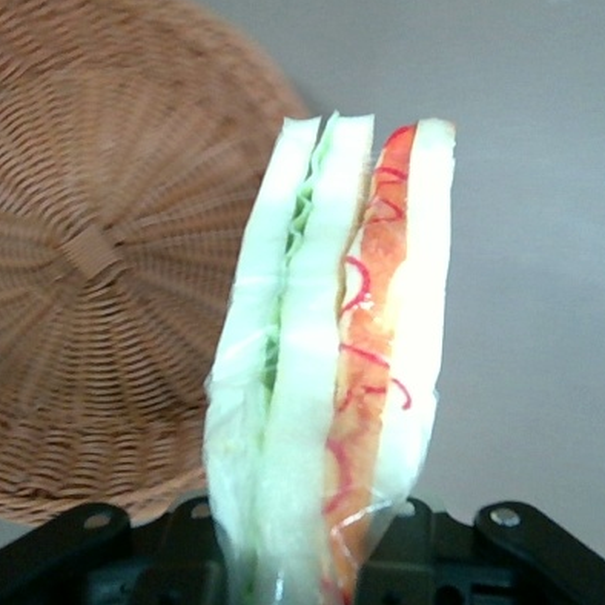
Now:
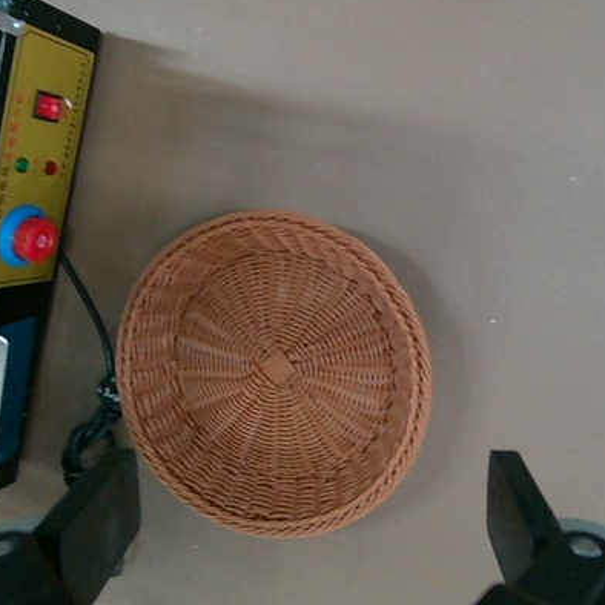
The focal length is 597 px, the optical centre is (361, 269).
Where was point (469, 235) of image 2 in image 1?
[406, 68]
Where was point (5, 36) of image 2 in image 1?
out of view
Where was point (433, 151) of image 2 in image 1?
out of view
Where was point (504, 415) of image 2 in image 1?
hidden
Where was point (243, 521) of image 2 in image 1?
[10, 501]
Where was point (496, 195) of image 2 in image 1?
[450, 12]
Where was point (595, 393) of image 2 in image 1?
[566, 312]
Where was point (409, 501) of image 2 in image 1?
hidden
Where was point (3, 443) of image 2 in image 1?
out of view
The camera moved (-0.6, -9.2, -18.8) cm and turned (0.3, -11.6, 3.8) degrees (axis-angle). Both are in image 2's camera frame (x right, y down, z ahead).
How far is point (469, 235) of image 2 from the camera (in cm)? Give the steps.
Match in image 1: (406, 68)
Lens distortion: small
With the camera's turn undone = (406, 68) rotated by (-0.3, 11.6, -3.8) degrees = (517, 58)
Parallax in y = 58 - 235 = -177 px
Pixels from centre = 58 - 269 = -211 px
Depth = (focal length · move down - pixels from centre · move ahead) / parallax = (597 · (-9.2) - (-211) · (-18.8)) / (-177) = (-5492.4 - 3966.8) / (-177) = -9459.2 / (-177) = 53.4 cm
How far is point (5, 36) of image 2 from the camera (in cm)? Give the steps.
Match in image 1: out of view, so can't triangulate
Depth by eye ≈ 46.7 cm
